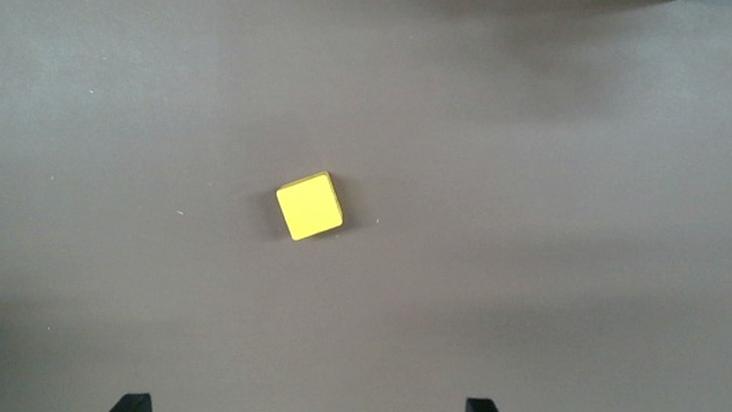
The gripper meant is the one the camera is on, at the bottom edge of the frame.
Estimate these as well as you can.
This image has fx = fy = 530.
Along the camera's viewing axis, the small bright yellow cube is 48.4 cm out.
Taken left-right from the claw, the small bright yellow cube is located 2.4 cm to the left.
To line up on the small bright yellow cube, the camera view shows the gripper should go up.
